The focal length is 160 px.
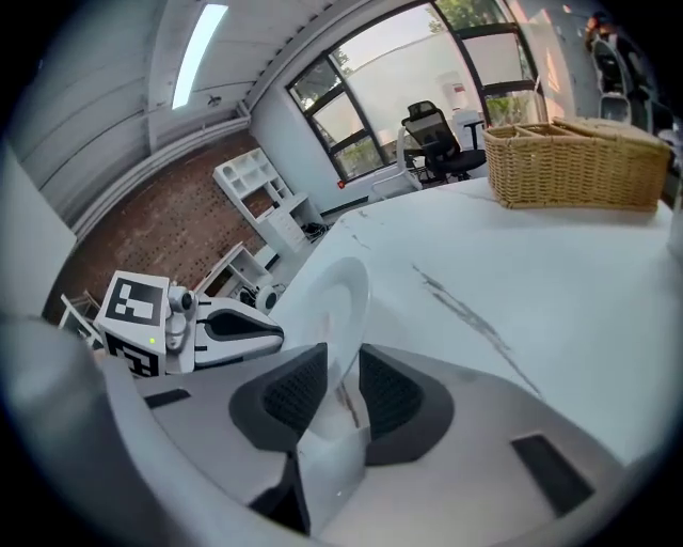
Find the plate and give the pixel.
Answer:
[339,303]

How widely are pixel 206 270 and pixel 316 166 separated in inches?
105.08

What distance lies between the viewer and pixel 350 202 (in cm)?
307.0

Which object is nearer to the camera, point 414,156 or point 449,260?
point 449,260

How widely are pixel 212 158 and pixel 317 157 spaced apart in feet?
6.372

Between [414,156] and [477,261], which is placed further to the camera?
[414,156]

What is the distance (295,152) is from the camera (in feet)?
8.621

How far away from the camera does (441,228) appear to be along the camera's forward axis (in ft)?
0.660

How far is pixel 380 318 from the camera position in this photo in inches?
6.04

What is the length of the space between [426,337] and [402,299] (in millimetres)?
46

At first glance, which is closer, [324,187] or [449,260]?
[449,260]

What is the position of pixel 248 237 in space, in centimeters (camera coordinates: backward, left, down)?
(-265.1, 179.2, -57.6)

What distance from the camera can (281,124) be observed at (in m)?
2.254

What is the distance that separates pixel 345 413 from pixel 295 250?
281.6 cm

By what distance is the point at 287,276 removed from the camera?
7.472 feet

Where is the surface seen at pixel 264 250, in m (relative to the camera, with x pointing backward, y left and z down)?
(-2.843, 1.552, -0.353)

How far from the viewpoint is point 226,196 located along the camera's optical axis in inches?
91.28

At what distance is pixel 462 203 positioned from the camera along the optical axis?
213 mm
